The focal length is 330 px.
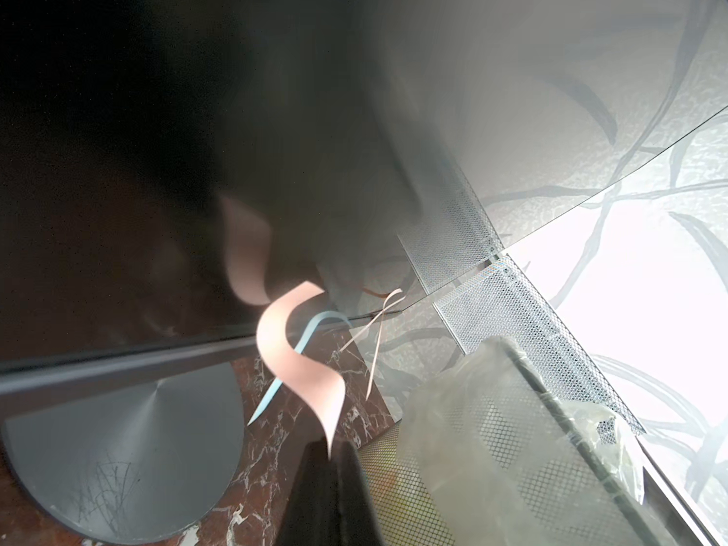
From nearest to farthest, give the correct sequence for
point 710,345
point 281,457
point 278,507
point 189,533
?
point 189,533
point 278,507
point 281,457
point 710,345

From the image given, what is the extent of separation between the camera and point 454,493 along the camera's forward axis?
27.8 centimetres

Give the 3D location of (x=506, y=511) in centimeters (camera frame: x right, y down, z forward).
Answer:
(10.3, 16.6, 25.6)

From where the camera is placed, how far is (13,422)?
16.8 centimetres

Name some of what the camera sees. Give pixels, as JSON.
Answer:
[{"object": "curled pink sticky note", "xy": [277, 340]}]

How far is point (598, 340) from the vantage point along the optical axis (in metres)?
0.718

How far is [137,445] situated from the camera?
22.2 centimetres

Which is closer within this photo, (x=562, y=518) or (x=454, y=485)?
(x=562, y=518)

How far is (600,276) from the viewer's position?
0.740 metres

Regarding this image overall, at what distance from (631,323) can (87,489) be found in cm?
86.7

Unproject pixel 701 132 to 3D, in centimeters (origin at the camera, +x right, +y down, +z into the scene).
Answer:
(66.7, -26.4, 73.3)

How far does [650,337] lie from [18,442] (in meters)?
0.910

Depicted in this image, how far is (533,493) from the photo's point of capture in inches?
10.03

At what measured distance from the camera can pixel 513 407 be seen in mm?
288

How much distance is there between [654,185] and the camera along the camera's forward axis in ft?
2.430

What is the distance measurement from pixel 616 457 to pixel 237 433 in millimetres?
433

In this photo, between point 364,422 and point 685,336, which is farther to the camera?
point 685,336

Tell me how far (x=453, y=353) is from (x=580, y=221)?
38.5 cm
